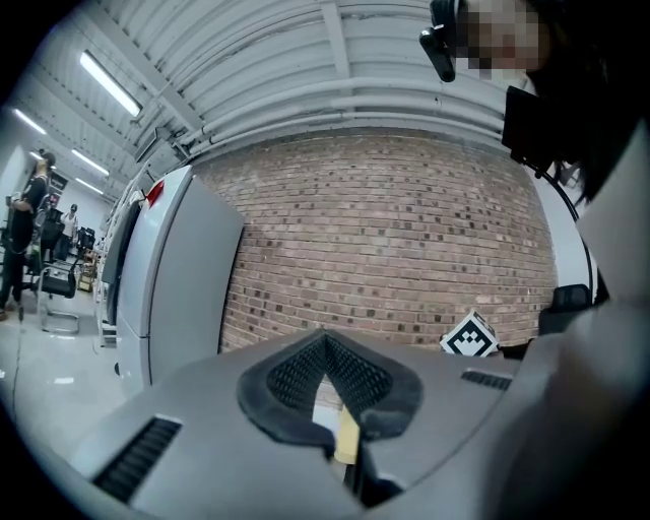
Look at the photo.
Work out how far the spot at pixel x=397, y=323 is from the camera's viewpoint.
Roughly 29.2 inches
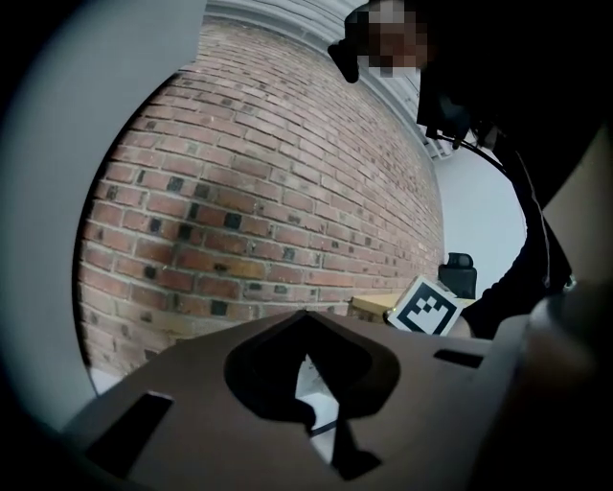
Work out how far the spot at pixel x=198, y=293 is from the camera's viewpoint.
Roughly 12.1 inches
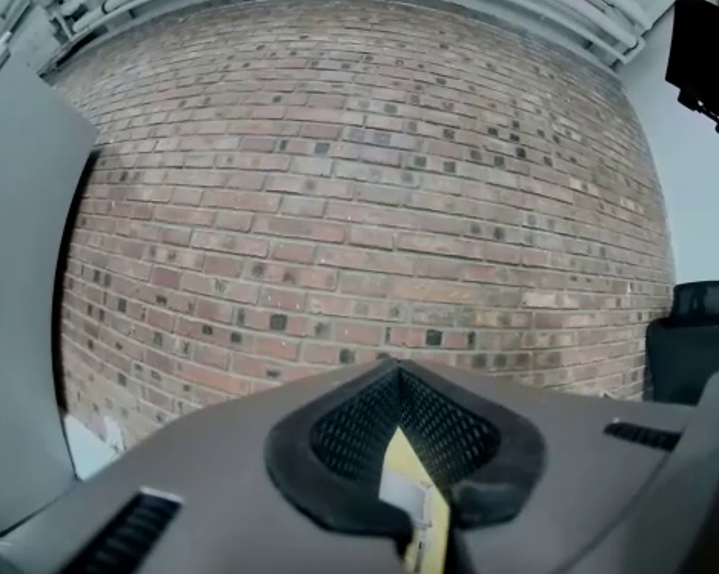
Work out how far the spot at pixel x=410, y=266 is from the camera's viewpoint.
Roughly 22.1 inches
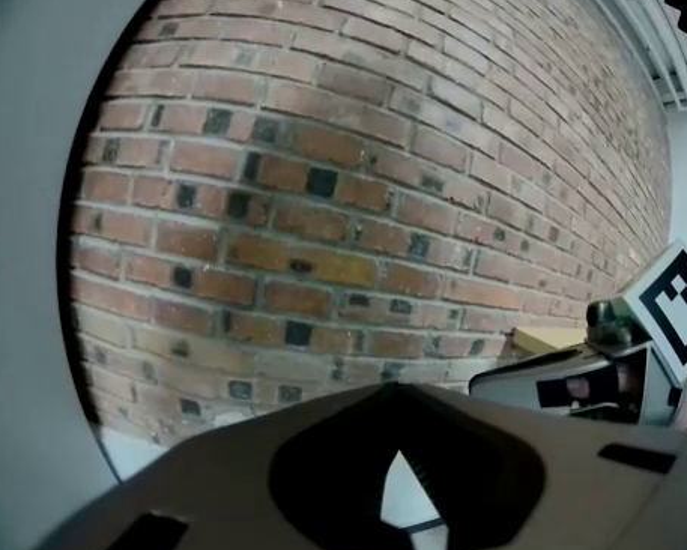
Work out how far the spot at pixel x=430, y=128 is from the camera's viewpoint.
Roughly 13.0 inches
